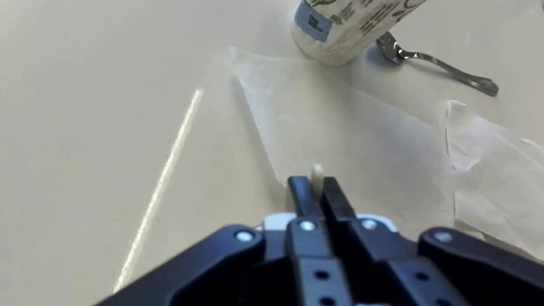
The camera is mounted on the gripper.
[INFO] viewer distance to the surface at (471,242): 12.4 centimetres
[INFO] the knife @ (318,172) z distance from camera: 17.5 centimetres
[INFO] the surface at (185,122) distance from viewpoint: 27.7 centimetres
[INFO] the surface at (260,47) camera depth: 34.0 centimetres
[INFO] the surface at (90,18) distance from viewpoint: 28.1 centimetres
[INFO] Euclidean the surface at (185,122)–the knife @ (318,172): 12.8 centimetres
